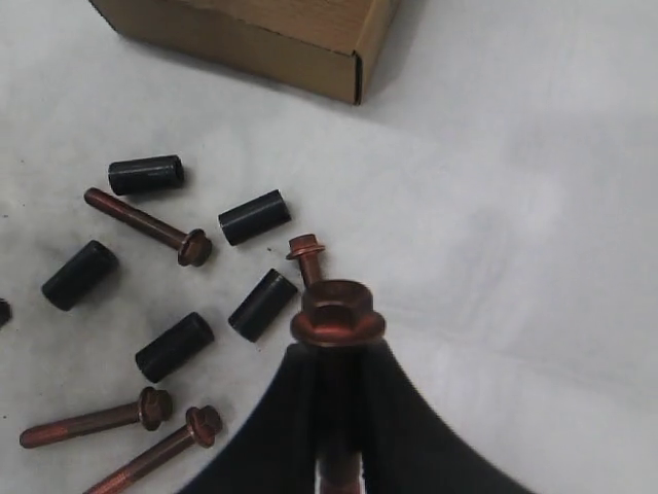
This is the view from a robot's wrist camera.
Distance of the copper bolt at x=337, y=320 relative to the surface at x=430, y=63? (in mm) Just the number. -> 204
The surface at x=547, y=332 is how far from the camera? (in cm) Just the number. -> 24.1
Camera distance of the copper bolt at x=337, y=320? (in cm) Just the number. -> 10.0
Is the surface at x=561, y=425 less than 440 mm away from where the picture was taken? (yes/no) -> Yes.
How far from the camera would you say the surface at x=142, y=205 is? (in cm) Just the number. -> 26.0
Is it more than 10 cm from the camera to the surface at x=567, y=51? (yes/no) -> Yes.
